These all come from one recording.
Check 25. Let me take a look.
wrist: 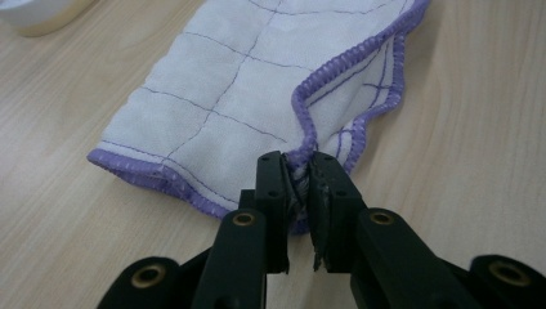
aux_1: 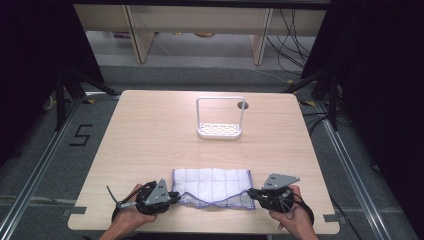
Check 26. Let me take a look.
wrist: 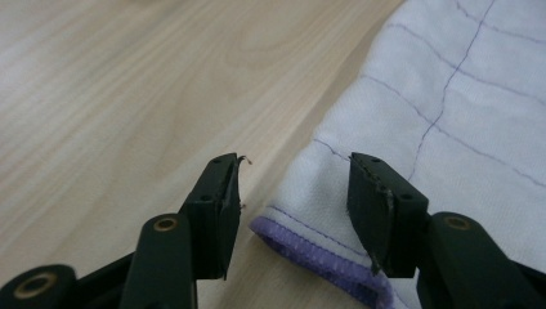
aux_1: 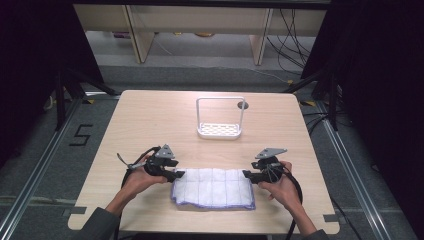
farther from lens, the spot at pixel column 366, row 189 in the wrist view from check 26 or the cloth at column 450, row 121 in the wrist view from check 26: the cloth at column 450, row 121 in the wrist view from check 26
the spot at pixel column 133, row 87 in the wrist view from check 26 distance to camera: 15.1cm
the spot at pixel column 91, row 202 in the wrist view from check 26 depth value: 12.5cm
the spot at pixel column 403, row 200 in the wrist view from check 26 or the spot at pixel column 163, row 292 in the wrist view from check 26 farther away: the spot at pixel column 403, row 200 in the wrist view from check 26
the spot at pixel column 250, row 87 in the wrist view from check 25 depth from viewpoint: 13.5cm
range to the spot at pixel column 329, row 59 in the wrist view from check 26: 16.3cm
